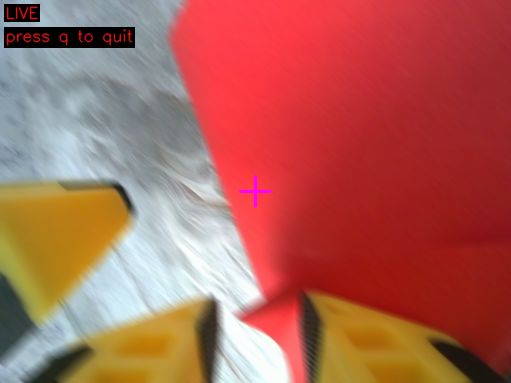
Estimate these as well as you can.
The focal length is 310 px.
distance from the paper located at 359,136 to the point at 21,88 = 54.7 centimeters
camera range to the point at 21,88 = 45.3 centimeters
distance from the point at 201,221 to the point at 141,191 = 6.4 centimeters
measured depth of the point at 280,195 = 9.7 centimeters
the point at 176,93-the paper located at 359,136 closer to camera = The paper located at 359,136
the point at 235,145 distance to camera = 10.9 centimeters
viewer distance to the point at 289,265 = 10.0 centimeters
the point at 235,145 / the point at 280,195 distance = 2.5 centimeters
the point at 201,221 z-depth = 13.8 centimeters
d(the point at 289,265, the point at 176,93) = 8.6 centimeters
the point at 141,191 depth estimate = 18.4 centimeters
